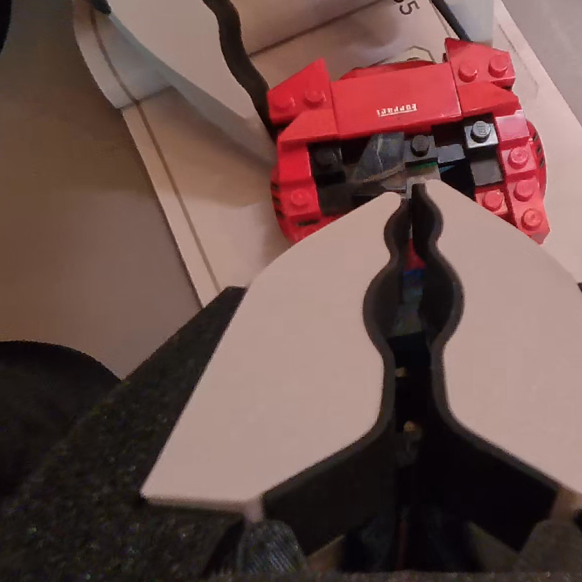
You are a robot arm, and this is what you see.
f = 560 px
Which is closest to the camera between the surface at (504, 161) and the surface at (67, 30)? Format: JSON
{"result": "surface at (504, 161)"}
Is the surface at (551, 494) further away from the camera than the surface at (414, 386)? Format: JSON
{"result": false}
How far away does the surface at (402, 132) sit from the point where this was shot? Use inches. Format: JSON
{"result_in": 5.4}
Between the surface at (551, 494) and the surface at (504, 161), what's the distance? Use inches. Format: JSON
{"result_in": 3.7}
